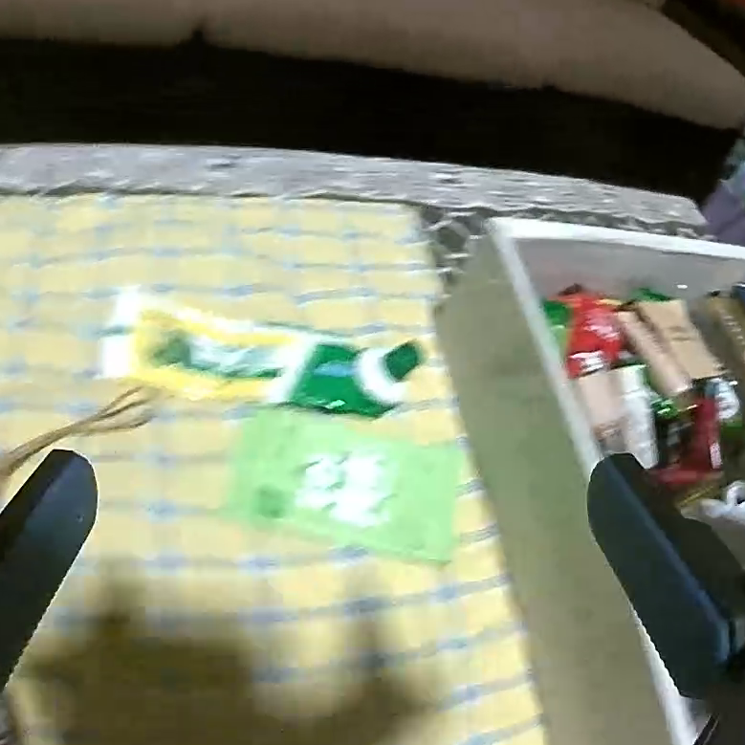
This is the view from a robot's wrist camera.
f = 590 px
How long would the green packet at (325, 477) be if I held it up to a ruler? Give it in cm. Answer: 12.2
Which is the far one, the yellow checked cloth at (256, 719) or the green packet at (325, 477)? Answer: green packet
